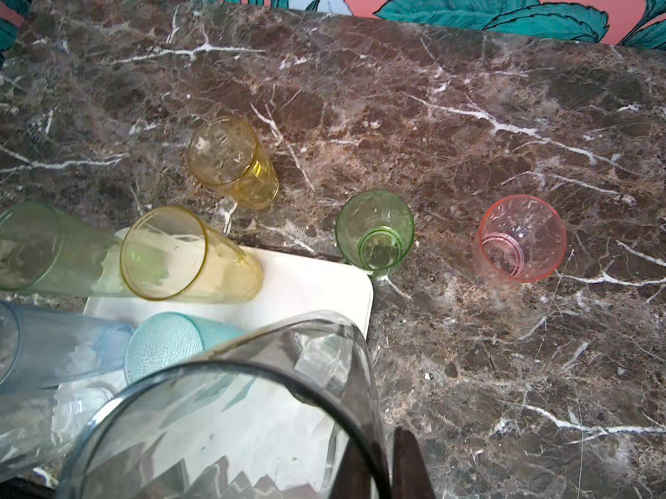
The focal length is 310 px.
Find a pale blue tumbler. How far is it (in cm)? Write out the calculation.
Pixel: (12, 347)
Edge pixels: (33, 305), (40, 387)
Apparent size = √((40 - 33)² + (387 - 305)²) = 82 px
Actual size ≈ 7.5 cm
Distance = focal length × actual size / apparent size = 310 × 7.5 / 82 = 28.4 cm
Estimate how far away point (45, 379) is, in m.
0.303
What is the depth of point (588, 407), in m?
0.355
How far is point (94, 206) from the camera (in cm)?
45.8
